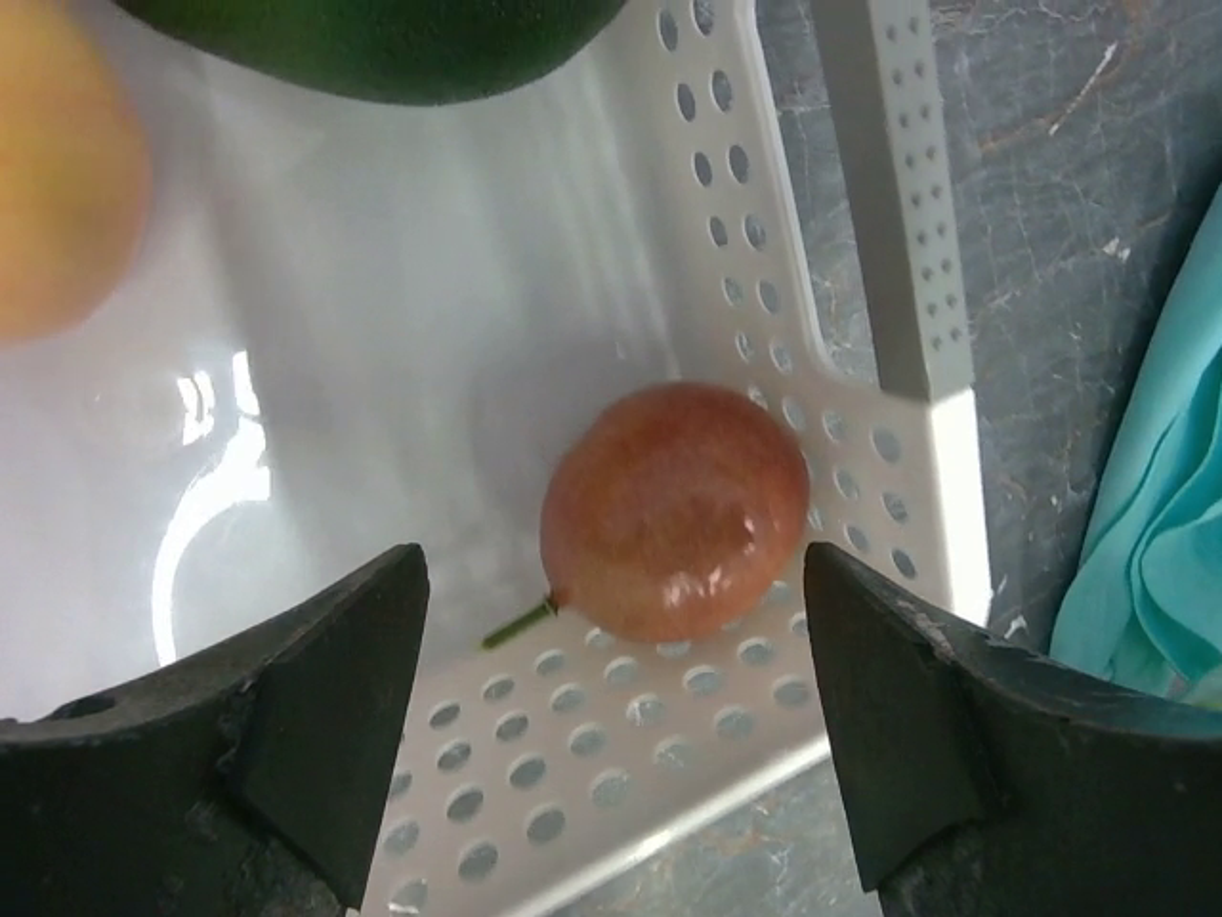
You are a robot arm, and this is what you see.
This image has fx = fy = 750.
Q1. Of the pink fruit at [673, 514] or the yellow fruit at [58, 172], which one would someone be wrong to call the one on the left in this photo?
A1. The pink fruit

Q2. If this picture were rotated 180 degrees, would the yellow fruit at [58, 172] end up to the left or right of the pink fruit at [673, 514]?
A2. Right

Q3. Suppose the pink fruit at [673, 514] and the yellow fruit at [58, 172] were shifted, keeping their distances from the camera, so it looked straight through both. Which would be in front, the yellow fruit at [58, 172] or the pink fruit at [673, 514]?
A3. The yellow fruit

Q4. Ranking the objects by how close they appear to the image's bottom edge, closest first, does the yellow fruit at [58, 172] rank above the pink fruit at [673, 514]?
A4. No

